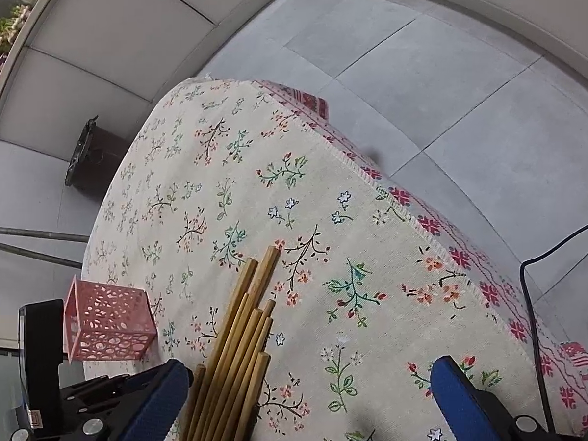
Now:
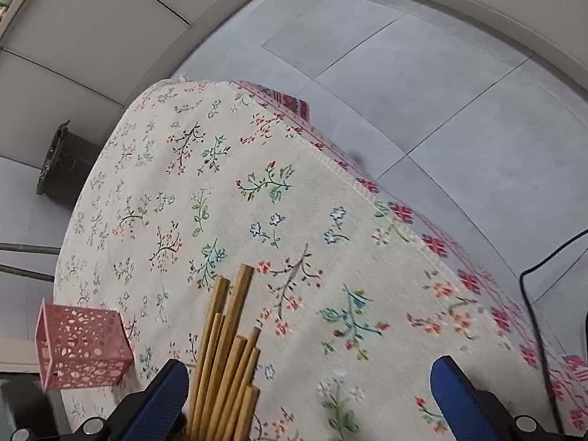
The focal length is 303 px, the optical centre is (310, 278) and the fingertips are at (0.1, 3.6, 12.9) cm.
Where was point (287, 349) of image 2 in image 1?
[296, 317]
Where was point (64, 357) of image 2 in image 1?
[91, 330]
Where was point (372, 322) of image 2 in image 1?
[371, 292]
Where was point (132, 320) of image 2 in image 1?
[157, 298]
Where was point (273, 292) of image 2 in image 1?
[286, 267]
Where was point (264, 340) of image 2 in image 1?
[276, 310]
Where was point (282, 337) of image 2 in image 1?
[292, 307]
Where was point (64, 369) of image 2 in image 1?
[90, 341]
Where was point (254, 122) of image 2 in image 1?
[274, 118]
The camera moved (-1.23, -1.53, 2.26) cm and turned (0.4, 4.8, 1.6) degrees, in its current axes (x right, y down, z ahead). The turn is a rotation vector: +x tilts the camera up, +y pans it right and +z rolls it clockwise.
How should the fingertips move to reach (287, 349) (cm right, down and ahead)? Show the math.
In image 1: (296, 317)
Lens distortion: small
Corrected for the turn = (296, 317) rotated by (-0.4, -4.8, -1.6) degrees = (272, 320)
Parallax in y = 320 - 349 = -29 px
Pixels from centre = 320 - 278 = 42 px
Depth = (focal length * move down - pixels from centre * move ahead) / parallax = (303 * (-1.53) - 42 * 2.26) / (-29) = (-463.59 - 94.92) / (-29) = -558.51 / (-29) = 19.3 cm
Right of the camera = (x - centre x) * depth / focal length = (287 - 310) * 19.3 / 303 = -1.5 cm
Down from the camera = (y - centre y) * depth / focal length = (349 - 278) * 19.3 / 303 = 4.5 cm
Offset = (right, down, depth) - fingertips = (-1.5, 4.5, 19.3) - (0.1, 3.6, 12.9) = (-1.6, 0.9, 6.4) cm
Between the fingers? no
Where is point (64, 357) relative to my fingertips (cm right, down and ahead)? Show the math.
In image 1: (91, 330)
Lens distortion: too large to triangulate
Estimated depth: about 20.8 cm
Right of the camera: about -23.2 cm
Down from the camera: about 7.5 cm
Offset = (right, down, depth) - fingertips = (-23.2, 7.5, 20.8) - (0.1, 3.6, 12.9) = (-23.3, 3.9, 7.9) cm
Between the fingers? no
